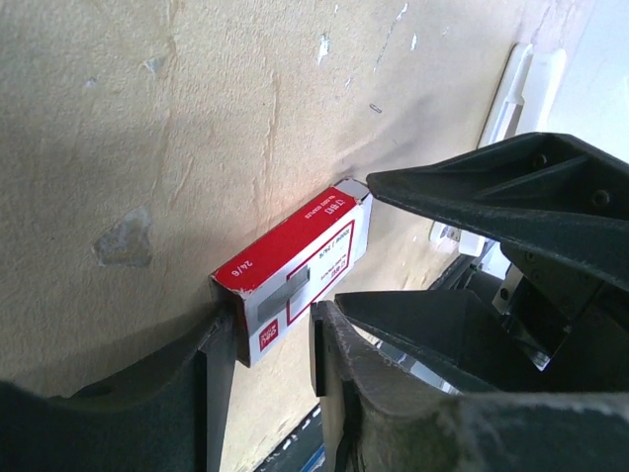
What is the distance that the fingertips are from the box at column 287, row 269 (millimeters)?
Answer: About 15 mm
